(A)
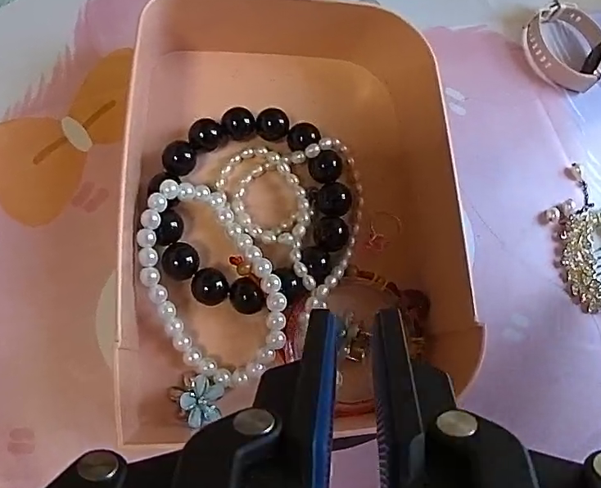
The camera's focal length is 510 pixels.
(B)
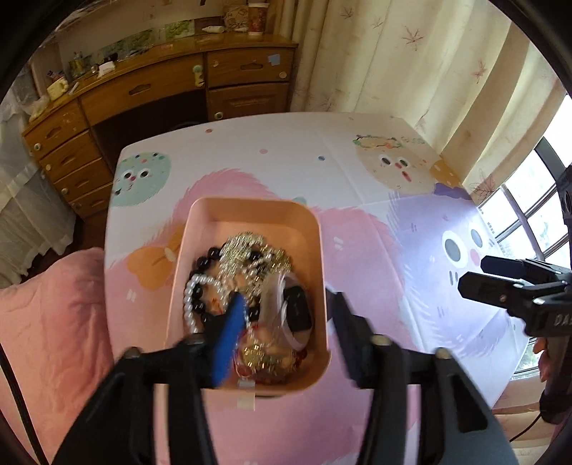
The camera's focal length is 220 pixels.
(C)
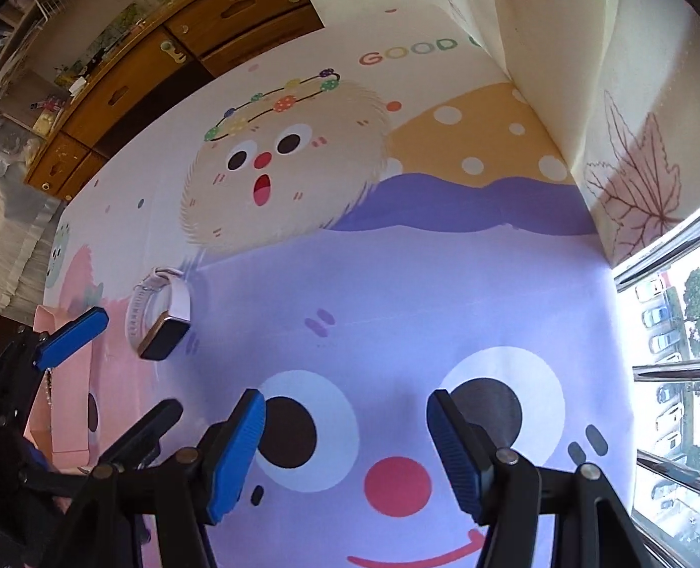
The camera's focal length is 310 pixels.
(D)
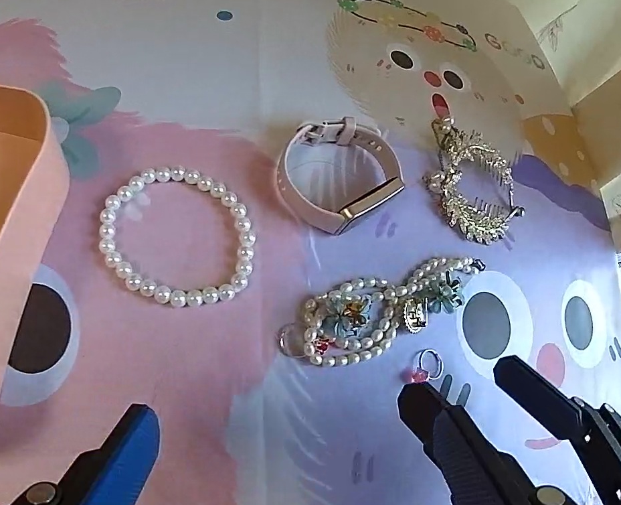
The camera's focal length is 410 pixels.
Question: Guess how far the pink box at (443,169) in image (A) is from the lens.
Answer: That's 19.9 centimeters.

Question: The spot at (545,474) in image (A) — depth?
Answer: Its depth is about 7.0 centimeters.

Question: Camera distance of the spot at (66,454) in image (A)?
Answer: 18.4 centimeters, roughly.

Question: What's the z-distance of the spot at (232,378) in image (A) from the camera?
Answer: Roughly 19.8 centimeters from the viewpoint.

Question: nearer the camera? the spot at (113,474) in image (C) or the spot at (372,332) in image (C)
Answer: The spot at (113,474) in image (C) is the nearer one.

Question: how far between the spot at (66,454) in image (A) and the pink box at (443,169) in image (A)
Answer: About 19.9 centimeters.

